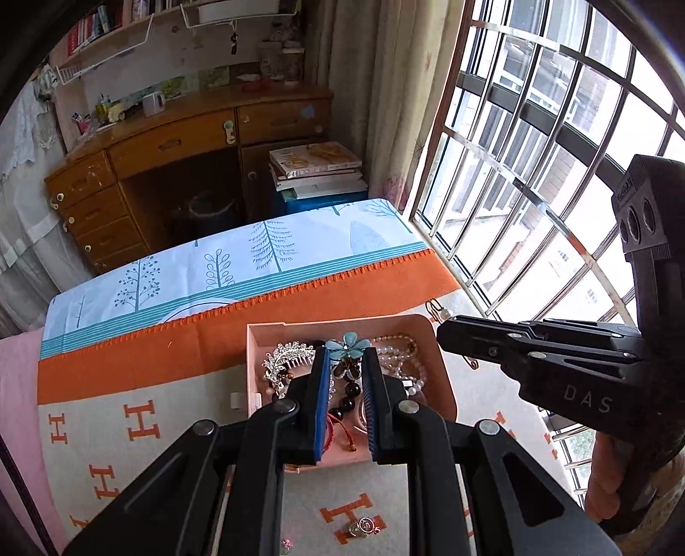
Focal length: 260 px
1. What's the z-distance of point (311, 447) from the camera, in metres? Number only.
0.065
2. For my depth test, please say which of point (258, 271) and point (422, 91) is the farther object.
point (422, 91)
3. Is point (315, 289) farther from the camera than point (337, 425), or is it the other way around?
point (315, 289)
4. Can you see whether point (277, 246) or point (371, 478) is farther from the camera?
point (277, 246)
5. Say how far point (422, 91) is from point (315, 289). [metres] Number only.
0.476
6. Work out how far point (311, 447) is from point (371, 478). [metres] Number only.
0.189
